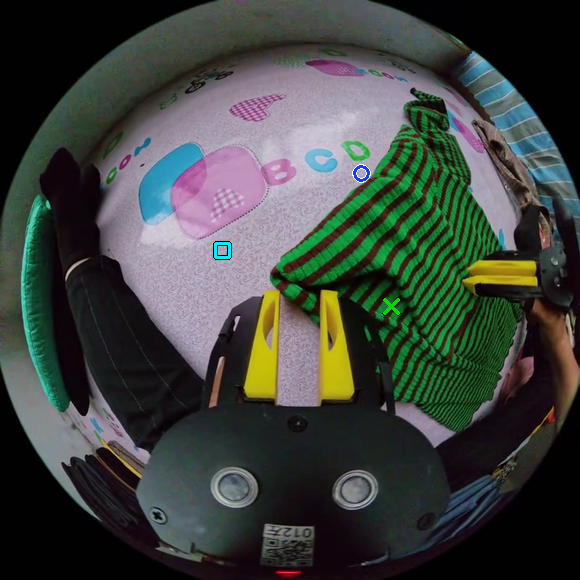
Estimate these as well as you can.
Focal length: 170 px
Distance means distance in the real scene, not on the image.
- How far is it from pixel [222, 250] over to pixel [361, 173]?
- 19.2 cm
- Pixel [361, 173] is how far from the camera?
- 16.7 cm
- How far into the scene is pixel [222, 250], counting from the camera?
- 18.0 cm
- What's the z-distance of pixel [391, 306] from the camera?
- 16.6 cm
